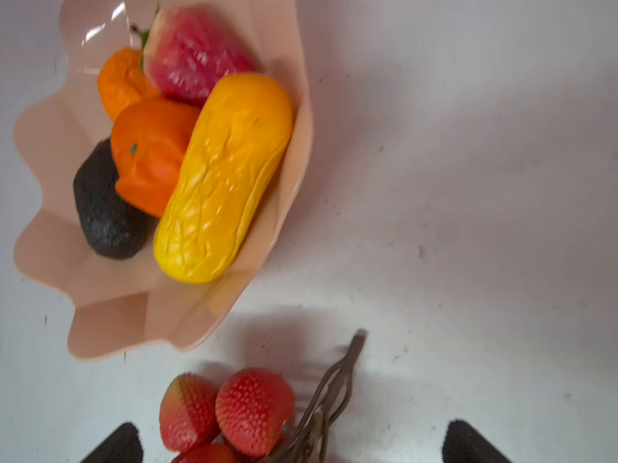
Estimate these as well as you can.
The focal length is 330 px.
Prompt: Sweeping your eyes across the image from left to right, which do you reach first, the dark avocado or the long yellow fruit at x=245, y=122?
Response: The dark avocado

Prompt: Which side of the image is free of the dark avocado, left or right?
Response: Right

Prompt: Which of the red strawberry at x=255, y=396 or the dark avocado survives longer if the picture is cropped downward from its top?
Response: The red strawberry

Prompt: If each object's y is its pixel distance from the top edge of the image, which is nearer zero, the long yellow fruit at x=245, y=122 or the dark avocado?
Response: The long yellow fruit

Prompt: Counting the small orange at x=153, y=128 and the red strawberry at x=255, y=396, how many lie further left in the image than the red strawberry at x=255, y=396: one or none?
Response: One

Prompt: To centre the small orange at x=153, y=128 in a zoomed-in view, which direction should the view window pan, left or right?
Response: Left

